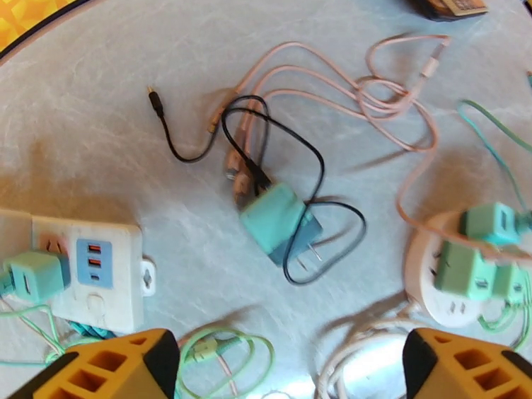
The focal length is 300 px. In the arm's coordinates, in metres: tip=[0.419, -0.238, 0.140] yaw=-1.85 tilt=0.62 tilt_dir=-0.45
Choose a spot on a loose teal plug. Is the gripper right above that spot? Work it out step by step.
Loose teal plug: pixel (279, 223)
Where the gripper would land: (266, 282)
Gap right in the picture ≈ 0.007 m
Gap up in the picture ≈ 0.042 m
Picture right, in the arm's axes = (cos(yaw), sin(yaw)) = (cos(-1.85), sin(-1.85)) = (-0.276, -0.961)
Picture up, in the arm's axes = (-sin(yaw), cos(yaw)) = (0.961, -0.276)
Move = gap right × picture right + gap up × picture up = 0.007 × (-0.276, -0.961) + 0.042 × (0.961, -0.276) = (0.038, -0.018) m
New position = tip + move = (0.419, -0.238) + (0.038, -0.018) = (0.457, -0.256) m
Length of the move = √(0.038² + (-0.018)²) = 0.042 m
Lined up (within 0.02 m)? 0.042 ≥ 0.02, so no
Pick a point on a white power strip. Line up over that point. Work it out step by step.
White power strip: pixel (92, 274)
Where the gripper would land: (266, 282)
Gap right in the picture ≈ -0.129 m
Gap up in the picture ≈ 0.003 m
Picture right, in the arm's axes = (cos(yaw), sin(yaw)) = (cos(-1.85), sin(-1.85)) = (-0.276, -0.961)
Picture up, in the arm's axes = (-sin(yaw), cos(yaw)) = (0.961, -0.276)
Move = gap right × picture right + gap up × picture up = -0.129 × (-0.276, -0.961) + 0.003 × (0.961, -0.276) = (0.038, 0.123) m
New position = tip + move = (0.419, -0.238) + (0.038, 0.123) = (0.457, -0.115) m
Length of the move = √(0.038² + 0.123²) = 0.129 m
Lined up to begin with (within 0.02 m)? 0.129 ≥ 0.02, so no
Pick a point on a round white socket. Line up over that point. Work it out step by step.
Round white socket: pixel (424, 291)
Where the gripper would land: (266, 282)
Gap right in the picture ≈ 0.120 m
Gap up in the picture ≈ -0.011 m
Picture right, in the arm's axes = (cos(yaw), sin(yaw)) = (cos(-1.85), sin(-1.85)) = (-0.276, -0.961)
Picture up, in the arm's axes = (-sin(yaw), cos(yaw)) = (0.961, -0.276)
Move = gap right × picture right + gap up × picture up = 0.120 × (-0.276, -0.961) + (-0.011) × (0.961, -0.276) = (-0.044, -0.112) m
New position = tip + move = (0.419, -0.238) + (-0.044, -0.112) = (0.375, -0.350) m
Length of the move = √((-0.044)² + (-0.112)²) = 0.120 m
Lined up to begin with (within 0.02 m)? 0.120 ≥ 0.02, so no
